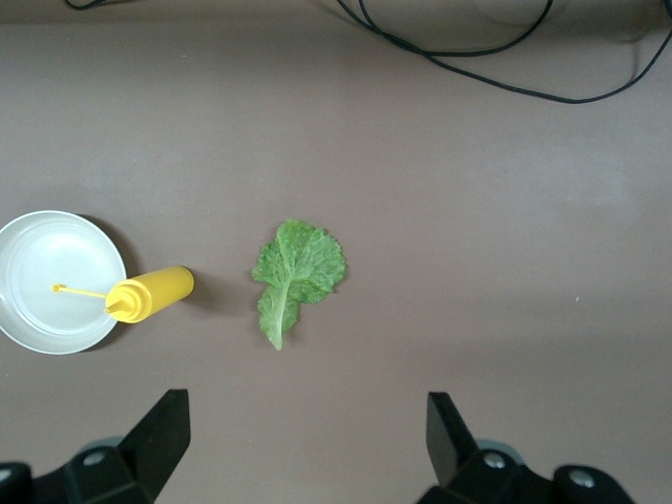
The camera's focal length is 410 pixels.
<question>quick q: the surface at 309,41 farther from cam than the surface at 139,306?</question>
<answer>Yes</answer>
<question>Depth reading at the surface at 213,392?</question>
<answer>23.0 inches</answer>
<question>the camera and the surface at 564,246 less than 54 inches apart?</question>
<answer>Yes</answer>
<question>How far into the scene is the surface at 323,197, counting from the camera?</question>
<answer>22.2 inches</answer>
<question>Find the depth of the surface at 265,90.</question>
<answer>21.8 inches</answer>
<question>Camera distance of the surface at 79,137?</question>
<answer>22.0 inches</answer>
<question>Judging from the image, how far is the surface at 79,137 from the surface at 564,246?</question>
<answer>27.3 inches</answer>
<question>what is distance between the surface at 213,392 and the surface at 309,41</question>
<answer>20.1 inches</answer>
